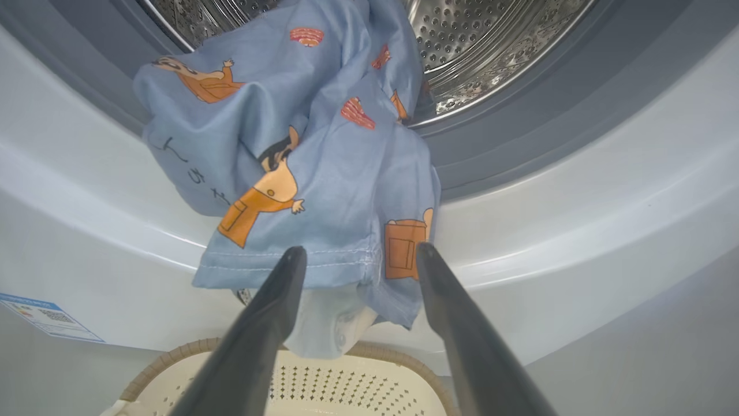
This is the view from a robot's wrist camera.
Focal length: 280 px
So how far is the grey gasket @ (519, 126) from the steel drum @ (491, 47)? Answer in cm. 32 cm
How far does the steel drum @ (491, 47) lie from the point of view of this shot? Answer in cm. 40 cm
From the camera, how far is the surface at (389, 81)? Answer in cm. 18 cm
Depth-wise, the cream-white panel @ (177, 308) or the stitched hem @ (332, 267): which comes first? the stitched hem
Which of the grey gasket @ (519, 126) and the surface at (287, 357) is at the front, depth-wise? the grey gasket @ (519, 126)
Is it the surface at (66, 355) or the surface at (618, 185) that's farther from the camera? the surface at (66, 355)
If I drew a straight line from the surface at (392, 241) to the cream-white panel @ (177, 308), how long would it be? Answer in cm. 20 cm
